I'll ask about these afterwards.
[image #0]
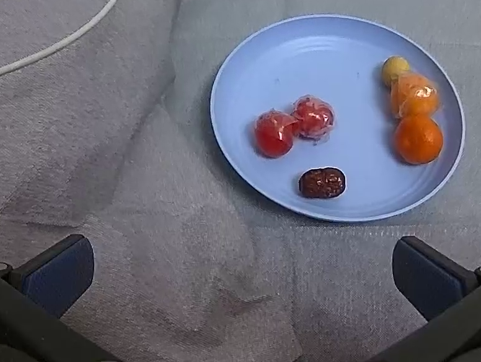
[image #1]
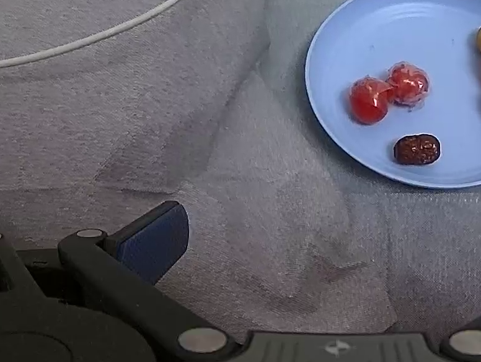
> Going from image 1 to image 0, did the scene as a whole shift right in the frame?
no
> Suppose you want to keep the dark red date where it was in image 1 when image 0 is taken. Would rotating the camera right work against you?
yes
